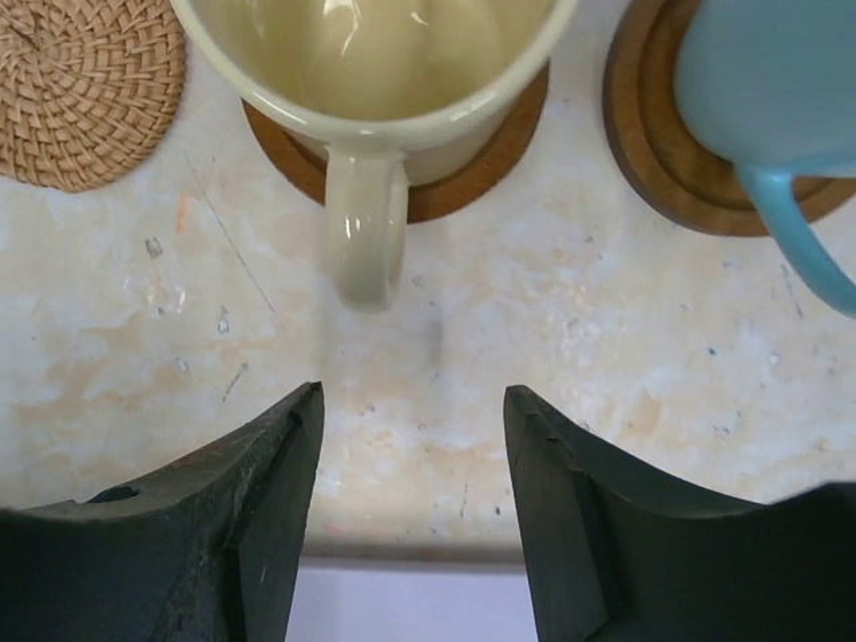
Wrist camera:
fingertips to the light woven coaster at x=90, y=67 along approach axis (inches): 4.3
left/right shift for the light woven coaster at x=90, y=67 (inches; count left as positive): +4.6
